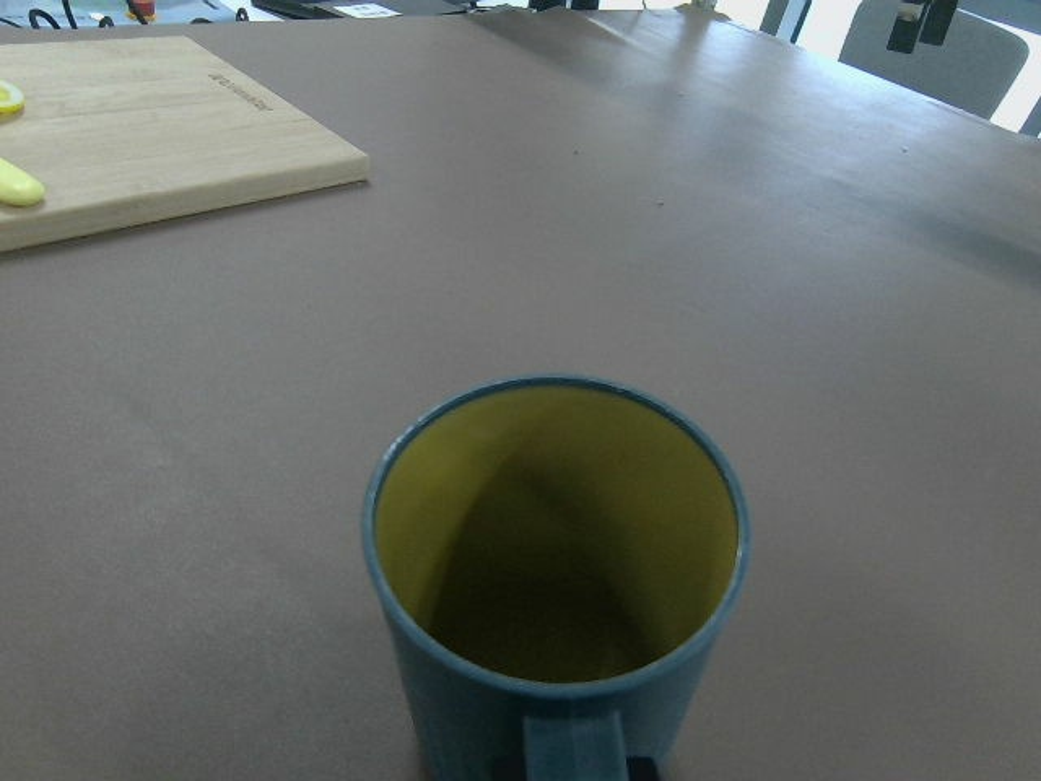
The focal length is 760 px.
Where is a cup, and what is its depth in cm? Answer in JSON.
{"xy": [555, 524], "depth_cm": 21.5}
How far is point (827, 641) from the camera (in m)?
0.284
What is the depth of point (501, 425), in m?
0.189
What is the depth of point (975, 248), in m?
0.650
